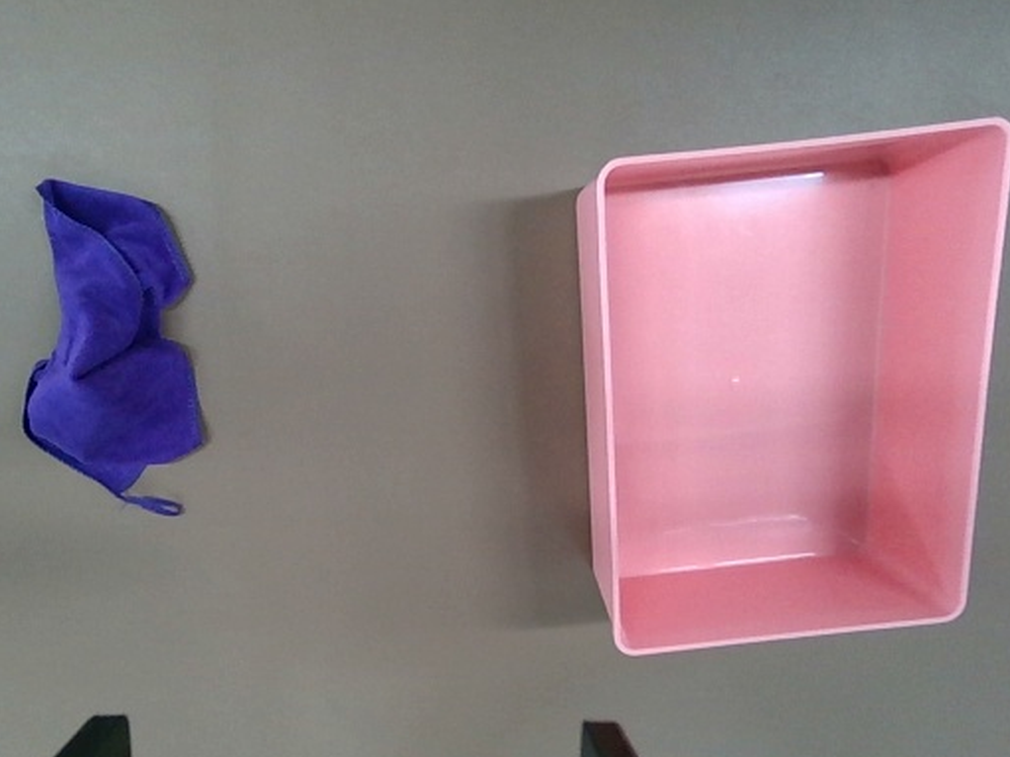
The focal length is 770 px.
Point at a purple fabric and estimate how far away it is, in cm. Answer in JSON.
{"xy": [113, 400], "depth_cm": 50.9}
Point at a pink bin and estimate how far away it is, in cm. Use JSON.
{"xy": [789, 297], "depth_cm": 55.4}
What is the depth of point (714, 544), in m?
0.606
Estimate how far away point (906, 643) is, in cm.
63.5
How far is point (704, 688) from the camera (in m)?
0.644
